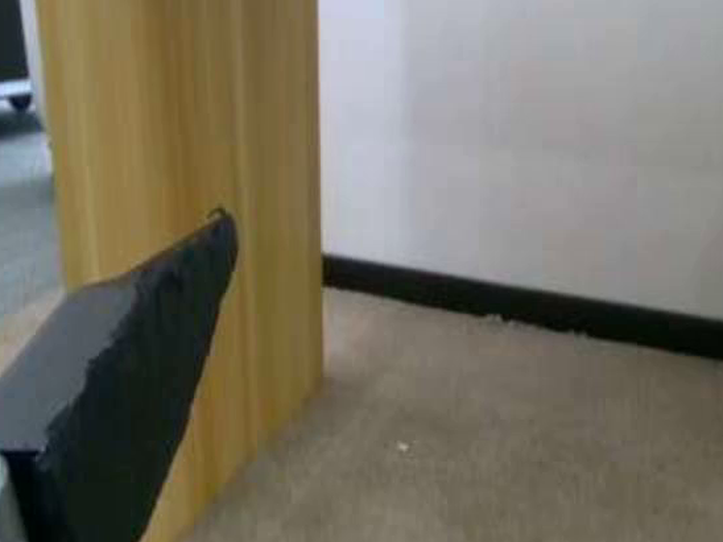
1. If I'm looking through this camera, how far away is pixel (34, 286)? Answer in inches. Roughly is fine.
Maybe 51 inches.
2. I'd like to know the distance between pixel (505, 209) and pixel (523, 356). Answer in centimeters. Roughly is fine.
19 centimeters
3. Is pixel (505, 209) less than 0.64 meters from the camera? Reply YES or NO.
NO.
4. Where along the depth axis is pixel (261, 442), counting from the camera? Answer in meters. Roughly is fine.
About 0.82 meters from the camera.
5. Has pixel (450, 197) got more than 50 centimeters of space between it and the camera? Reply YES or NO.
YES.
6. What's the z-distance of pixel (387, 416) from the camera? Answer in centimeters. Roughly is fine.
That's 86 centimeters.
